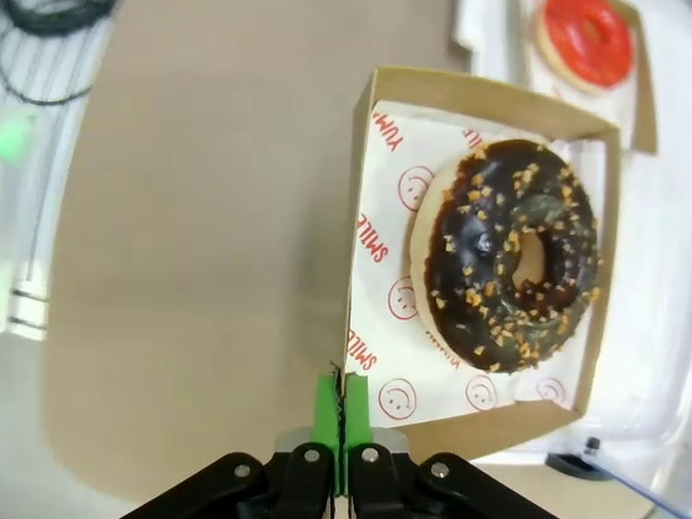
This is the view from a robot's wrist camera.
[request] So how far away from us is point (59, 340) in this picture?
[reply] 0.26 m.
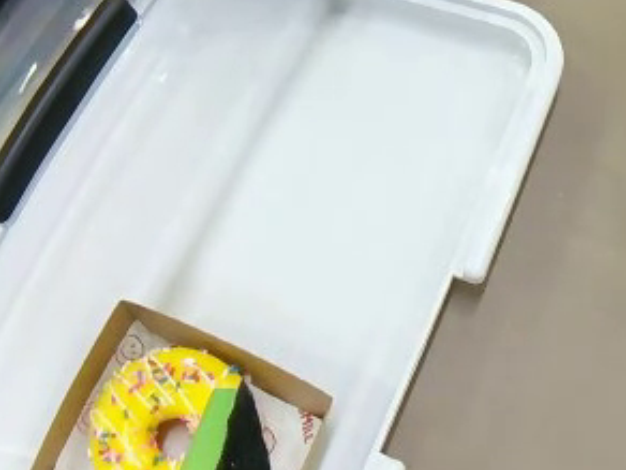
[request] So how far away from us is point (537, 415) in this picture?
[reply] 0.38 m.
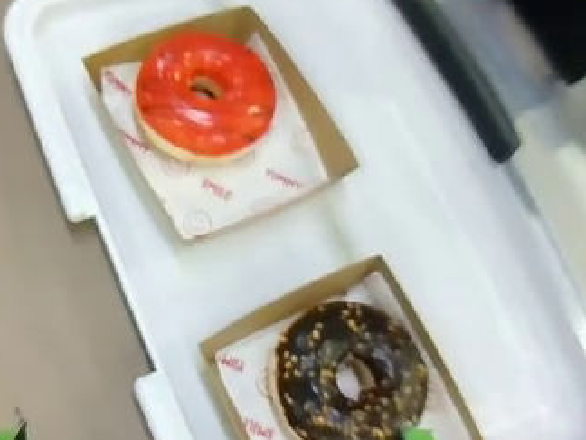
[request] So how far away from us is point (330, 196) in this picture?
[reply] 0.44 m.
